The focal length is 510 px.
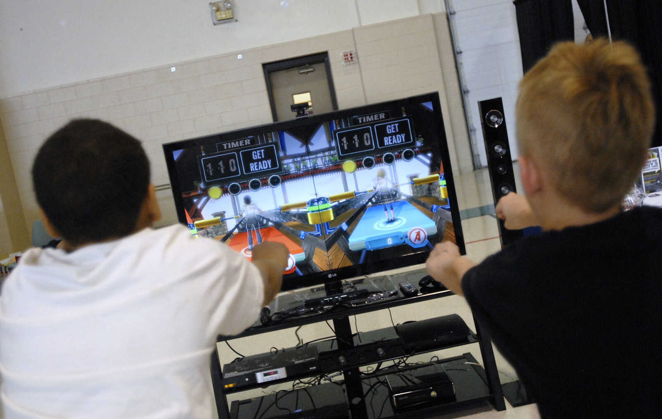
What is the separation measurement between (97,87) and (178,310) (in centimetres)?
743

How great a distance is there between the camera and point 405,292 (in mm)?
2137

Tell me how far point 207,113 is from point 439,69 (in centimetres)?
348

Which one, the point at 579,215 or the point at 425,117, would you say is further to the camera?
the point at 425,117

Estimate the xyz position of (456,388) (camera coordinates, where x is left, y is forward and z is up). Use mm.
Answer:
(-564, 2285, -808)

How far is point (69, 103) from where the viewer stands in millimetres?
7297

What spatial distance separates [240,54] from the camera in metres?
7.32

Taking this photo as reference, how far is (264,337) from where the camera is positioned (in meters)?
3.35

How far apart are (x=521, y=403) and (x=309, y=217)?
1.25 metres

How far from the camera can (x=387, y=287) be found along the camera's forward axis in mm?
2307

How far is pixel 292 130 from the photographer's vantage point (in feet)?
7.41

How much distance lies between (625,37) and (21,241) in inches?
313

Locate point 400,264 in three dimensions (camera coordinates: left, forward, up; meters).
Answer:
(-0.32, 2.34, -0.25)

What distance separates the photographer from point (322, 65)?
751 centimetres

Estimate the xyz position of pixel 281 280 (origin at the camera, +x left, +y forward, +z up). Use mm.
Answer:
(114, 1180, -166)

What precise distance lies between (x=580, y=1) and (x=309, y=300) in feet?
16.7

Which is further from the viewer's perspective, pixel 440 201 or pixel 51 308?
pixel 440 201

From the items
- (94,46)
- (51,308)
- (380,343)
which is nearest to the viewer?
(51,308)

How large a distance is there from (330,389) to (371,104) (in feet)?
4.44

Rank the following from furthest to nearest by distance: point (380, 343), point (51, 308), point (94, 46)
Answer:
point (94, 46) → point (380, 343) → point (51, 308)

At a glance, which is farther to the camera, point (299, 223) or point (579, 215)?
point (299, 223)

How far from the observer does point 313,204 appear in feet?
7.47

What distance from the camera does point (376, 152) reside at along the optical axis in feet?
7.42
